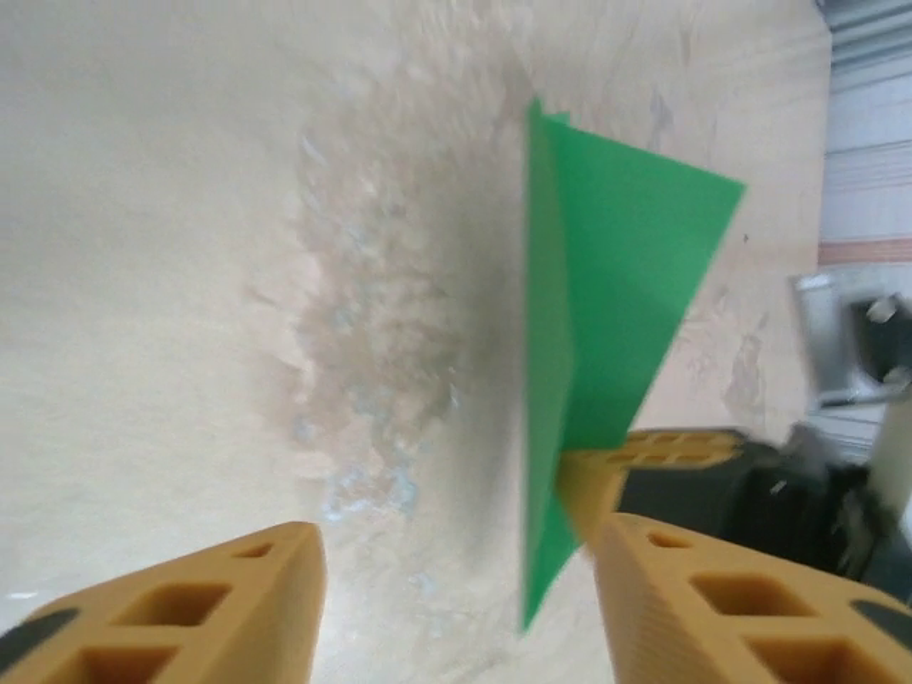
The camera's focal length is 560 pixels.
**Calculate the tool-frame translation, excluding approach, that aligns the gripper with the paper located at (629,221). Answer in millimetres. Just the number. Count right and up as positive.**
(61, 23)

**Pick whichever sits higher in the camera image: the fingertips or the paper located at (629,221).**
the paper located at (629,221)

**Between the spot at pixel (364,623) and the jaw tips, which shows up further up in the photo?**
the jaw tips

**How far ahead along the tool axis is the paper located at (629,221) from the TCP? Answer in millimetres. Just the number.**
124

